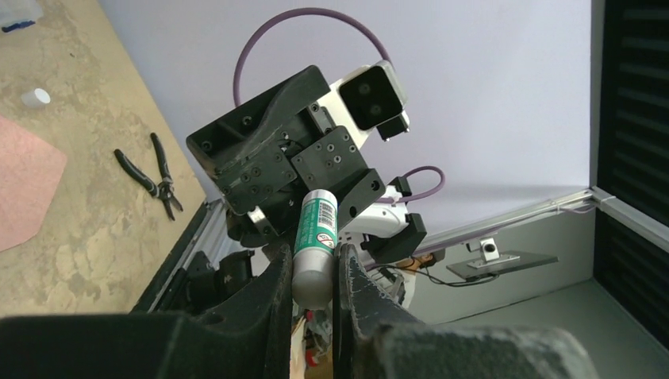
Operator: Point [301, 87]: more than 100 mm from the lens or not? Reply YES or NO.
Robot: YES
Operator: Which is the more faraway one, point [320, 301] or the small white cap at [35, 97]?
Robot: The small white cap at [35, 97] sits farther back.
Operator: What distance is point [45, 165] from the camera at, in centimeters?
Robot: Around 42.3 cm.
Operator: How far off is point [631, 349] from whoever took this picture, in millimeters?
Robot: Point [631, 349] sits about 2933 mm away.
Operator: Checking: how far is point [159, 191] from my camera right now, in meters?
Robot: That's 0.629 m.
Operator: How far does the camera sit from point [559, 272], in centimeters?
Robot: The depth is 332.4 cm.
